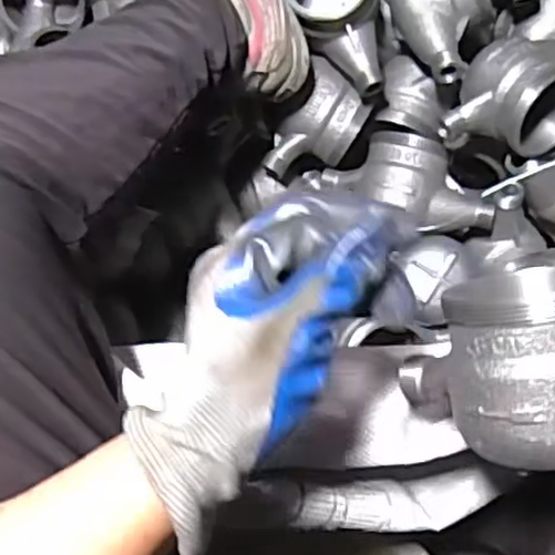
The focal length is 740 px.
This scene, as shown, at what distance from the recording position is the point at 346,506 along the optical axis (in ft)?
1.394

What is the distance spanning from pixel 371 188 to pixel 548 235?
19.2cm

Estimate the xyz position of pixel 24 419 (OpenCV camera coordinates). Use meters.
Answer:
(-0.106, 0.060, 0.311)

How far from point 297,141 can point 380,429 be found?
1.117 ft

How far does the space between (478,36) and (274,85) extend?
0.235 metres

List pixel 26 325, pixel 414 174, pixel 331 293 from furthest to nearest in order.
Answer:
pixel 414 174
pixel 26 325
pixel 331 293

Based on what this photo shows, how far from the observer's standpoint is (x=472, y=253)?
2.262ft

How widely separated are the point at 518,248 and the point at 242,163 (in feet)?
0.889

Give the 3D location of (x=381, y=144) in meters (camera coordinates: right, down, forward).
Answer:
(0.093, -0.117, 0.661)

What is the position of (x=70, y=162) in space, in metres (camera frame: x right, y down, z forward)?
(-0.105, -0.058, 0.387)

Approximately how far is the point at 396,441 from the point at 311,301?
0.571ft

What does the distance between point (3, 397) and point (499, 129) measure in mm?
460

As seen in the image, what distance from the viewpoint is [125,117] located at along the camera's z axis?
43.5 centimetres

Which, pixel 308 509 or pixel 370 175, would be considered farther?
pixel 370 175

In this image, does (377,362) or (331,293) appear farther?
(377,362)

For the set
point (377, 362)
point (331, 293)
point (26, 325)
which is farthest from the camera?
point (377, 362)

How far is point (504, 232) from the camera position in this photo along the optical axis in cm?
67.5

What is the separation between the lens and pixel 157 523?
0.283 metres

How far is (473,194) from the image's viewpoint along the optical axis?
2.152 feet

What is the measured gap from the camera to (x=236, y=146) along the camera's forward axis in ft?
2.320

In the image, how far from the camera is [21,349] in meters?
0.318

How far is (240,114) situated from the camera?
2.296 feet

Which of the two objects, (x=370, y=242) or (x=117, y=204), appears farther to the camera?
(x=117, y=204)
